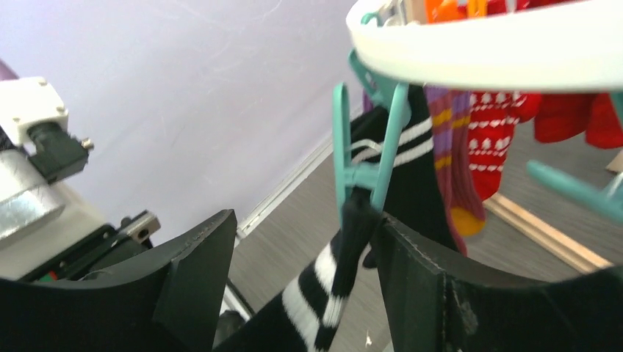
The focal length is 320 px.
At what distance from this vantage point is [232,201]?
2.357ft

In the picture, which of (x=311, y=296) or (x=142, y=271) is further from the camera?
(x=311, y=296)

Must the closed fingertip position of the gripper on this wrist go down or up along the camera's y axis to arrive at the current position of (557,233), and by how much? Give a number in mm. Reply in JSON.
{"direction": "down", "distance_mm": 53}

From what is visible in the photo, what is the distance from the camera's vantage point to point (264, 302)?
0.556 m

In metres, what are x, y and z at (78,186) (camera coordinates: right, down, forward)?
(-0.375, 0.011, 0.514)

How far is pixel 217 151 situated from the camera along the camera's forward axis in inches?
25.37

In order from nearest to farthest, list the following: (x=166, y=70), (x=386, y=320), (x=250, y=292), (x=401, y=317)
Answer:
(x=401, y=317) → (x=386, y=320) → (x=166, y=70) → (x=250, y=292)

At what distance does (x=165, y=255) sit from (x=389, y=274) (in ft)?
0.255

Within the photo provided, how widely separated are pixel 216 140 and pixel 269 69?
179mm

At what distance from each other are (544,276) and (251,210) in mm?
559

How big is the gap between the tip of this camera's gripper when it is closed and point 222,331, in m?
0.312

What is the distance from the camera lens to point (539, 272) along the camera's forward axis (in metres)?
0.432

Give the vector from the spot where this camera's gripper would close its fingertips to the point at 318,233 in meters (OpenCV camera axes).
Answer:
(0.024, 0.084, 0.454)

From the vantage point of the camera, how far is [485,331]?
2.25 inches

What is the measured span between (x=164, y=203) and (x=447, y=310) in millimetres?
632

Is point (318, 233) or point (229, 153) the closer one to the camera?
point (318, 233)

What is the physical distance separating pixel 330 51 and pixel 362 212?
2.189 feet

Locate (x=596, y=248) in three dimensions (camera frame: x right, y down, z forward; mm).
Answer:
(392, 93, 426)

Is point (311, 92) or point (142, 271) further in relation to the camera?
point (311, 92)

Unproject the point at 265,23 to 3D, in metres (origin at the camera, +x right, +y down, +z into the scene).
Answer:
(-0.079, -0.295, 0.594)

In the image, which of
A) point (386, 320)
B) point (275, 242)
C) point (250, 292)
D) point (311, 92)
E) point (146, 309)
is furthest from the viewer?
point (311, 92)

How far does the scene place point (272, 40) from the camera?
0.619 metres

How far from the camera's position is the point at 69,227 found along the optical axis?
0.404ft

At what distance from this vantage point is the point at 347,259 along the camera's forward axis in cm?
11.5

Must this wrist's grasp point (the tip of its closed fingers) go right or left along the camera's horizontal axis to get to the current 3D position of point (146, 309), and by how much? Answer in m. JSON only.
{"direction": "left", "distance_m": 0.032}

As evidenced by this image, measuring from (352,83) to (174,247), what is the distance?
0.760 meters

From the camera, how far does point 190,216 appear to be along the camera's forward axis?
66.9cm
